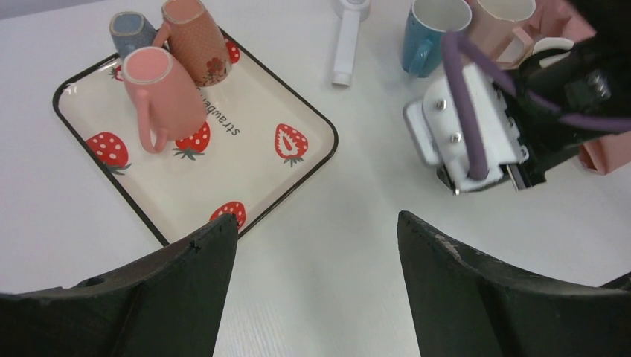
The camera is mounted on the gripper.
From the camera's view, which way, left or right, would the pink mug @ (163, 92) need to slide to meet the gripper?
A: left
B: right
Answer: B
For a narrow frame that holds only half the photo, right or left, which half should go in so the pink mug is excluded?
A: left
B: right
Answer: B
